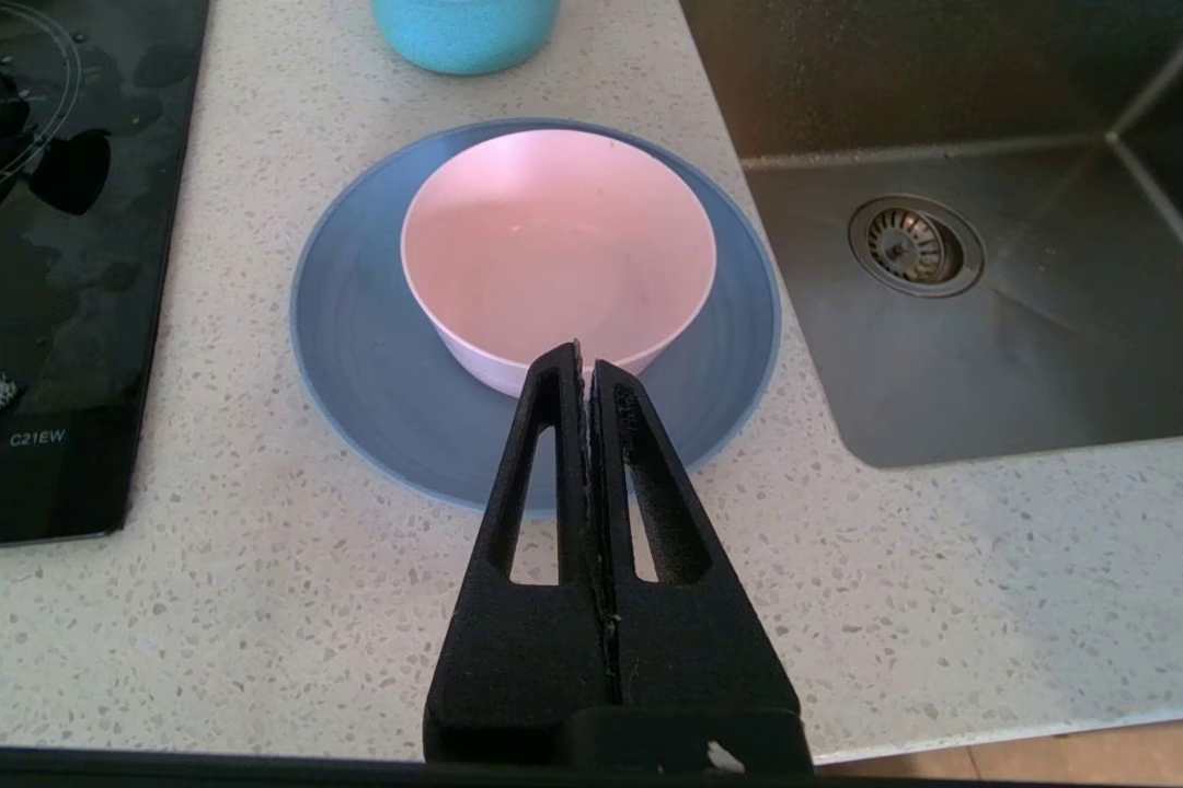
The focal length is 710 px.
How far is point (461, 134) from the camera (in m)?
0.340
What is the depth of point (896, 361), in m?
0.574
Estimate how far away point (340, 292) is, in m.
0.303
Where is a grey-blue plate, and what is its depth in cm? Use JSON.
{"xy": [355, 360], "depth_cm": 28.8}
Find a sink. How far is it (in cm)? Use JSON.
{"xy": [1011, 360], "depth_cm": 57.3}
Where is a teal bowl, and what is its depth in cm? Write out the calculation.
Location: (463, 34)
Edges: (383, 37), (549, 37)
Size in pixels = 549 − 383 = 166 px
Physical size ≈ 9.1 cm
Distance = focal length × physical size ÷ size in pixels = 710 × 9.1 ÷ 166 = 38.9 cm
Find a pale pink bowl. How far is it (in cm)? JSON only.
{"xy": [560, 246], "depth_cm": 31.9}
